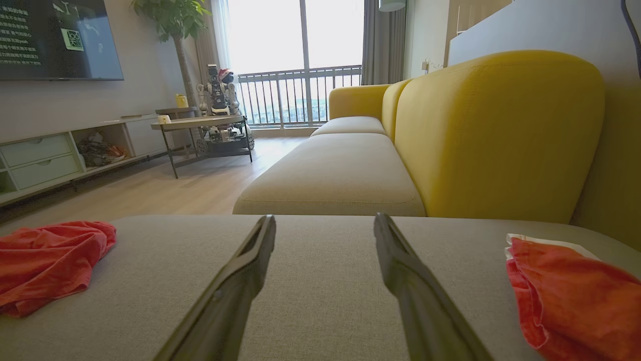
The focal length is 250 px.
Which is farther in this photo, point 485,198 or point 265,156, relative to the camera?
point 265,156

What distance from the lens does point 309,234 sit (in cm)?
43.2

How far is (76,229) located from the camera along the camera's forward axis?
0.389 m

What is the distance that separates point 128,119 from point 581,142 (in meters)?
3.040

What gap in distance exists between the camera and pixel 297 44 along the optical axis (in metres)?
3.724

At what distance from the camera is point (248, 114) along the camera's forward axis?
13.881ft

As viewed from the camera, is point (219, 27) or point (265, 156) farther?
point (219, 27)

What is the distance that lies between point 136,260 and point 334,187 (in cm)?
50.4

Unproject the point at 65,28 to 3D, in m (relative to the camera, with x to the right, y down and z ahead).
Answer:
(-2.167, -1.466, 1.949)

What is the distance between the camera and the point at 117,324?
0.915ft

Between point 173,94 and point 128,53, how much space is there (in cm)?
67.5

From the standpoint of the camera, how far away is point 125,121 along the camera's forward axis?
7.326 ft

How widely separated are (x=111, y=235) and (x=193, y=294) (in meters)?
0.265

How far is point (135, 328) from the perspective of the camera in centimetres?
27.2

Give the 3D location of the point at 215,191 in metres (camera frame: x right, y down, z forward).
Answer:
(-0.781, -0.072, 1.836)

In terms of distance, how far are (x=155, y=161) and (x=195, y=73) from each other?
154.1 centimetres

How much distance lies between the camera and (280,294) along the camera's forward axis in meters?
0.303

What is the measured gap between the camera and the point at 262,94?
13.350ft

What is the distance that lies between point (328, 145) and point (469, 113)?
2.740ft

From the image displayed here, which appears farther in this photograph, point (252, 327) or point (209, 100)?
point (209, 100)

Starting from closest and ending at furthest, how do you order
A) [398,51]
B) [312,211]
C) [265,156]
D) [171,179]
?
1. [312,211]
2. [171,179]
3. [265,156]
4. [398,51]

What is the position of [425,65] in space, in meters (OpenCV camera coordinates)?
(0.885, -1.148, 2.075)

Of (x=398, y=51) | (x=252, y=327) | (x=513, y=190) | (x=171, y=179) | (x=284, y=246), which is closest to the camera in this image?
(x=252, y=327)
